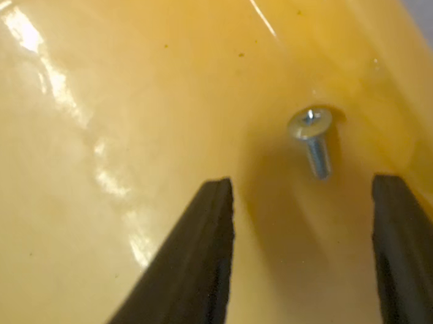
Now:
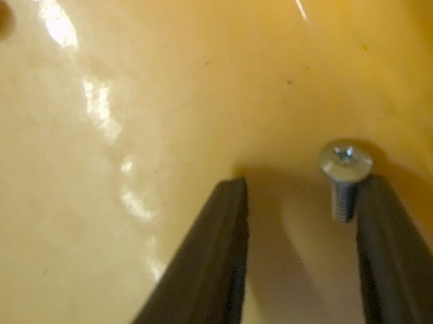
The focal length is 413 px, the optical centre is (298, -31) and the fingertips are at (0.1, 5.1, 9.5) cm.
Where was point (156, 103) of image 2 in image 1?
[123, 87]
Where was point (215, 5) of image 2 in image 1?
out of view
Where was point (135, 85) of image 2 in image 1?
[103, 72]
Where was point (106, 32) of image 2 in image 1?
[74, 27]
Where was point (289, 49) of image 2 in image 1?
[239, 26]
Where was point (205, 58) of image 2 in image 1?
[164, 42]
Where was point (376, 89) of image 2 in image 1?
[316, 52]
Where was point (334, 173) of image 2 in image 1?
[303, 135]
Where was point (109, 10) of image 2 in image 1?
[76, 7]
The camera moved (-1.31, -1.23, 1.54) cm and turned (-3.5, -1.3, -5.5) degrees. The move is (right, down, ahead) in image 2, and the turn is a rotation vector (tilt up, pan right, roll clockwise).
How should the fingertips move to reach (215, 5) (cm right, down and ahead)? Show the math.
In image 1: out of view, so can't triangulate
Depth by eye ≈ 9.1 cm
Right of the camera = (x - centre x) × depth / focal length = (215 - 298) × 9.1 / 413 = -1.8 cm
Down from the camera = (y - centre y) × depth / focal length = (5 - (-31)) × 9.1 / 413 = 0.8 cm
From the fingertips = (right, down, depth) - fingertips = (-1.8, 0.8, 9.1) - (0.1, 5.1, 9.5) = (-1.9, -4.3, -0.4) cm
Would the fingertips close on that exact spot? no
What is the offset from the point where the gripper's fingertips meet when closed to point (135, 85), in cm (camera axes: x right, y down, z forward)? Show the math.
In image 1: (103, 72)
Lens distortion: small
Without the rotation = (103, 72) rotated by (3.5, 1.3, 5.5) degrees = (109, 26)
Disparity in y = 26 - 85 = -59 px
Pixels from centre = 26 - (-31) = 57 px
Depth = (focal length × move down - pixels from centre × move ahead) / disparity = (413 × (-1.23) - 57 × 1.54) / (-59) = (-507.99 - 87.78) / (-59) = -595.77 / (-59) = 10.1 cm
Right of the camera = (x - centre x) × depth / focal length = (135 - 298) × 10.1 / 413 = -4.0 cm
Down from the camera = (y - centre y) × depth / focal length = (85 - (-31)) × 10.1 / 413 = 2.8 cm
From the fingertips = (right, down, depth) - fingertips = (-4.0, 2.8, 10.1) - (0.1, 5.1, 9.5) = (-4.1, -2.3, 0.6) cm
Would the fingertips close on that exact spot? no
